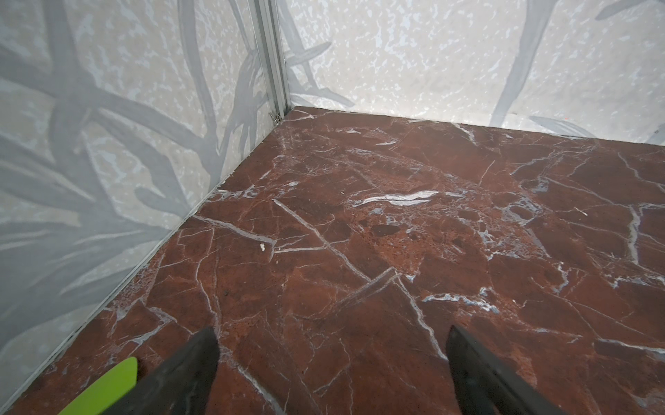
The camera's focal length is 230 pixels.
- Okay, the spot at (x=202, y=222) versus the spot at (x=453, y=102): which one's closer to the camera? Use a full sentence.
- Of the spot at (x=453, y=102) and the spot at (x=202, y=222), the one nearer the lens is the spot at (x=202, y=222).
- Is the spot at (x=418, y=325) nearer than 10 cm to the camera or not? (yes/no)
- no
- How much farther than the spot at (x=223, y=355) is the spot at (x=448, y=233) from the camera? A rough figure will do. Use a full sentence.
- The additional distance from the camera to the spot at (x=448, y=233), beyond the spot at (x=223, y=355), is 6 cm.
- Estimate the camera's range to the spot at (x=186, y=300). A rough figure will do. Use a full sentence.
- In this image, the depth of the spot at (x=186, y=300) is roughly 19 cm.
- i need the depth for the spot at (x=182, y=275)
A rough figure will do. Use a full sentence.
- The spot at (x=182, y=275) sits 21 cm from the camera.
